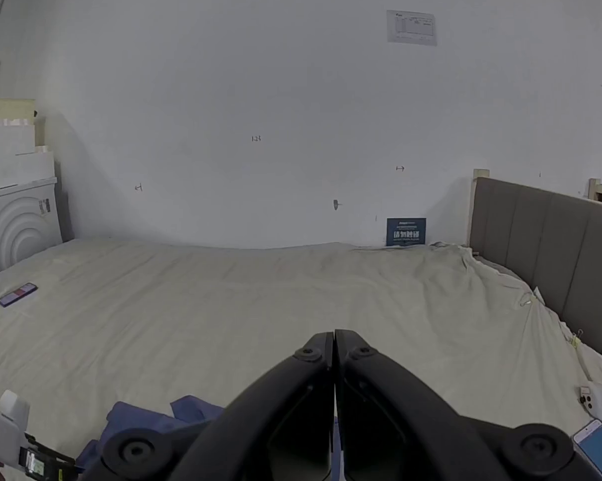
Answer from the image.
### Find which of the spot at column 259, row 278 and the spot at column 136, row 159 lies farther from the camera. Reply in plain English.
The spot at column 136, row 159, it's more distant.

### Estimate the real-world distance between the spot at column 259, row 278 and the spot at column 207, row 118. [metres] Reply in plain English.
Around 0.756 metres.

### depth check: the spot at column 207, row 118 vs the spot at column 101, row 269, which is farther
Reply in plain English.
The spot at column 207, row 118 is deeper.

